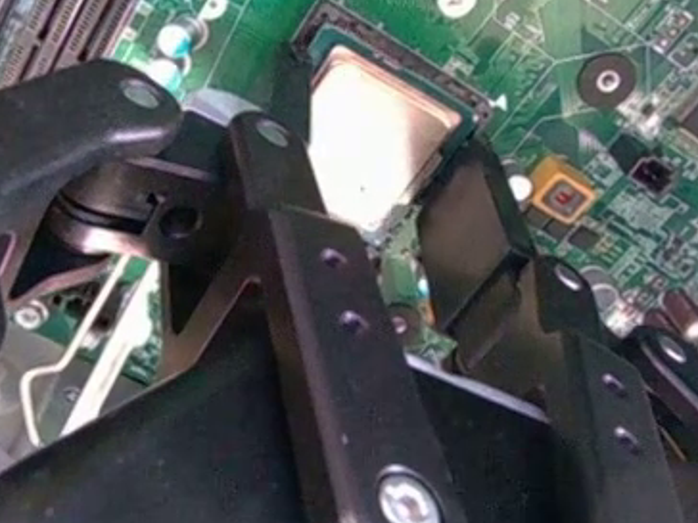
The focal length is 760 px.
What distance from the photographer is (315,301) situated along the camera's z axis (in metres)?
0.08

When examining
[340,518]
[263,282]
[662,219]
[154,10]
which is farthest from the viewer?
[662,219]

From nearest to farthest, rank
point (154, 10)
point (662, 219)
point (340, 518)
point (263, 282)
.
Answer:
point (340, 518) → point (263, 282) → point (154, 10) → point (662, 219)

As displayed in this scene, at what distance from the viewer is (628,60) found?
151 mm

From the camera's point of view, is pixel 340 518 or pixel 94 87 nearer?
pixel 340 518

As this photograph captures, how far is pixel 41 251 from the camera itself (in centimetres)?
10.4

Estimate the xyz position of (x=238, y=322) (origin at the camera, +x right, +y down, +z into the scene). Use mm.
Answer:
(-13, 7, 93)

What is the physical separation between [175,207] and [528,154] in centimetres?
8.5

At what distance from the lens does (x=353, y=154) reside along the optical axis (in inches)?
6.02

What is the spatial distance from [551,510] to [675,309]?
11.3 cm

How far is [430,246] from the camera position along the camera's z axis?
0.15 m

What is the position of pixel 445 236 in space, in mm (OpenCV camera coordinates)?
(18, -5, 146)

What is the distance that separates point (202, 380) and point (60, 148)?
3.4 centimetres

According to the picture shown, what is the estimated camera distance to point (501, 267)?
0.409 ft

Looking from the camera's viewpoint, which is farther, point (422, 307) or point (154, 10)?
point (422, 307)

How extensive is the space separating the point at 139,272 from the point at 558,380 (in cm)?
10.2

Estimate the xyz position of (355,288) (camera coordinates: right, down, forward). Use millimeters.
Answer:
(1, 3, 86)

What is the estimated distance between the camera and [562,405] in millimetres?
94

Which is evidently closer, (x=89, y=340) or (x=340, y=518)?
(x=340, y=518)

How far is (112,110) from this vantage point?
0.10 m

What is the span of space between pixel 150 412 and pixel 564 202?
0.379 ft

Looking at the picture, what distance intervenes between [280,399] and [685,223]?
0.13 m

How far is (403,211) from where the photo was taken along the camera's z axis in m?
0.17
